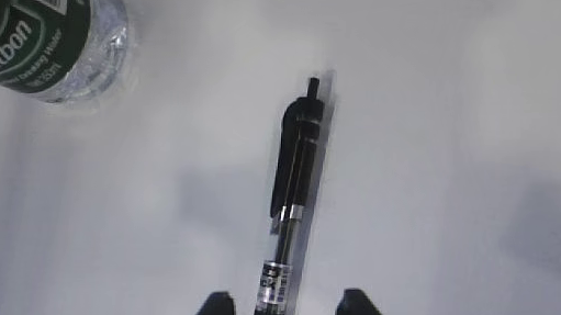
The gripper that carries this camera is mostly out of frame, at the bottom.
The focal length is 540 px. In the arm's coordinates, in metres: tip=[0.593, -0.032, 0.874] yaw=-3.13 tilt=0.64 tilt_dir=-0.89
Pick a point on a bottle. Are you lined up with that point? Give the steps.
Bottle: pixel (36, 30)
Going straight down, the gripper lands at: (374, 274)
Error right in the picture ≈ -0.123 m
Error up in the picture ≈ 0.097 m
Picture right, in the arm's axes = (cos(yaw), sin(yaw)) = (cos(-3.13), sin(-3.13)) = (-1.000, -0.012)
Picture up, in the arm's axes = (-sin(yaw), cos(yaw)) = (0.012, -1.000)
Move = error right * picture right + error up * picture up = -0.123 * (-1.000, -0.012) + 0.097 * (0.012, -1.000) = (0.124, -0.096) m
Goal = tip + move = (0.593, -0.032) + (0.124, -0.096) = (0.717, -0.128) m
Length of the move = sqrt(0.124^2 + (-0.096)^2) = 0.157 m
Lined up (within 0.02 m)? 0.157 >= 0.02, so no
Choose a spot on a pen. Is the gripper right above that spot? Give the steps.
Pen: pixel (302, 117)
Going straight down, the gripper lands at: (374, 274)
Error right in the picture ≈ -0.026 m
Error up in the picture ≈ 0.060 m
Picture right, in the arm's axes = (cos(yaw), sin(yaw)) = (cos(-3.13), sin(-3.13)) = (-1.000, -0.012)
Picture up, in the arm's axes = (-sin(yaw), cos(yaw)) = (0.012, -1.000)
Move = error right * picture right + error up * picture up = -0.026 * (-1.000, -0.012) + 0.060 * (0.012, -1.000) = (0.027, -0.060) m
Goal = tip + move = (0.593, -0.032) + (0.027, -0.060) = (0.620, -0.092) m
Length of the move = sqrt(0.027^2 + (-0.060)^2) = 0.066 m
Lined up (within 0.02 m)? 0.066 >= 0.02, so no
